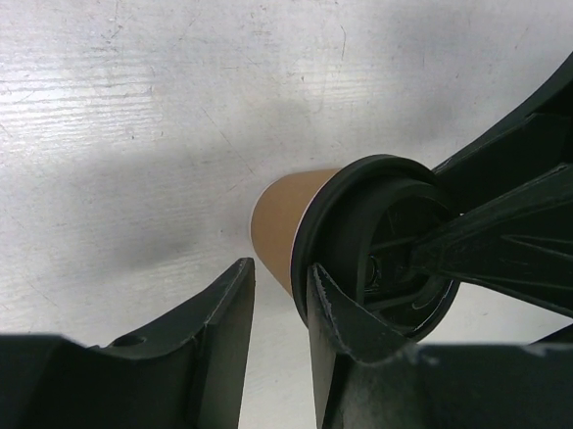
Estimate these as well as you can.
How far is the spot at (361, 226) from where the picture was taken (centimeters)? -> It's about 13.9 centimeters away.
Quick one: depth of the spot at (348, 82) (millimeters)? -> It's 253 millimeters away.
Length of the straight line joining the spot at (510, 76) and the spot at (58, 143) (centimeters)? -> Somewhere around 33.4 centimeters.
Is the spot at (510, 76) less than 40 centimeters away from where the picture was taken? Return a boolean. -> True
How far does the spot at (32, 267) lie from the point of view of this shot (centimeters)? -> It's roughly 19.3 centimeters from the lens.
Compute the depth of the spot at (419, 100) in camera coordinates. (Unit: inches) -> 11.1 inches.
